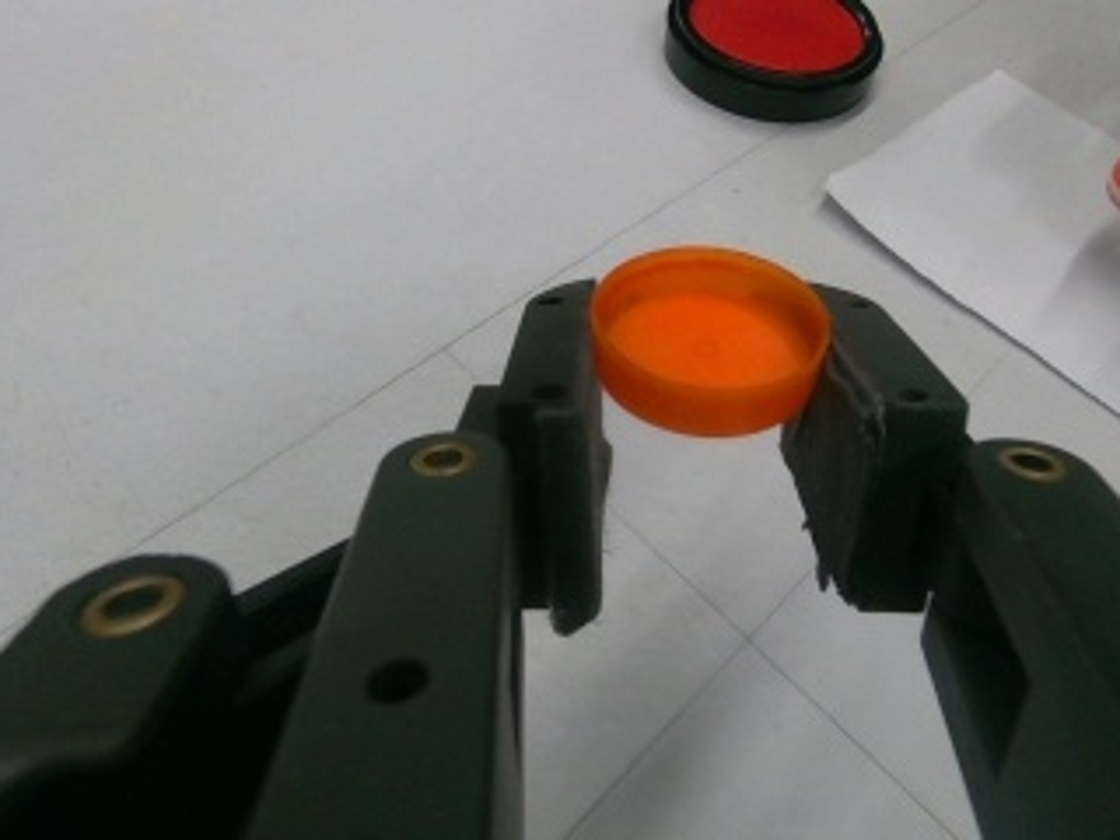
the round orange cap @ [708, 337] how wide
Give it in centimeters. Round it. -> 3 cm
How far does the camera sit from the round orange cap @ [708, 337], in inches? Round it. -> 4 in
